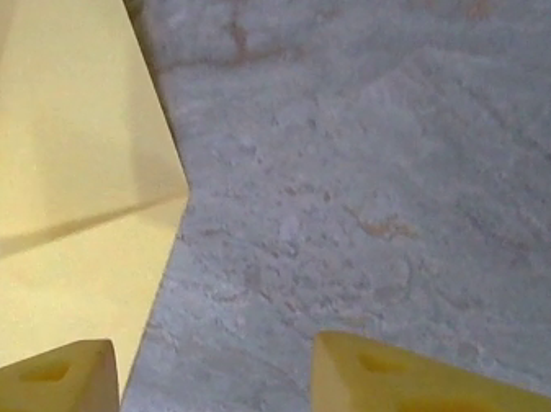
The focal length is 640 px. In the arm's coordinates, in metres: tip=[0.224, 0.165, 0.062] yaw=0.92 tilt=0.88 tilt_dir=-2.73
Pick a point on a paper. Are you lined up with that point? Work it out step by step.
Paper: pixel (80, 185)
Spot straight below the gripper: (387, 291)
Offset right in the image ≈ -0.095 m
Offset up in the image ≈ 0.013 m
Image right, in the arm's axes = (cos(yaw), sin(yaw)) = (cos(0.92), sin(0.92)) = (0.606, 0.796)
Image up, in the arm's axes = (-sin(yaw), cos(yaw)) = (-0.796, 0.606)
Move = offset right * image right + offset up * image up = -0.095 * (0.606, 0.796) + 0.013 * (-0.796, 0.606) = (-0.068, -0.068) m
Goal = tip + move = (0.224, 0.165) + (-0.068, -0.068) = (0.156, 0.097) m
Distance to move = sqrt((-0.068)^2 + (-0.068)^2) = 0.096 m
Lined up (within 0.02 m)? 0.096 >= 0.02, so no
